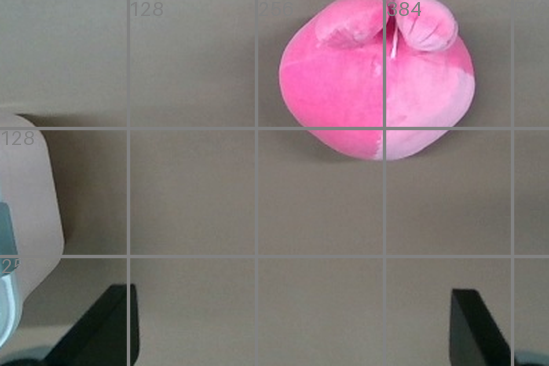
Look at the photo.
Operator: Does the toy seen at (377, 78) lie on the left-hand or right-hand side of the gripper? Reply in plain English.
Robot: The lateral correction needed for the toy seen at (377, 78) is to the right.
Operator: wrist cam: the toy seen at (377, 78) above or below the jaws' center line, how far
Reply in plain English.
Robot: The gripper's vertical error to the toy seen at (377, 78), expressed in its own frame, is 52 millimeters up.
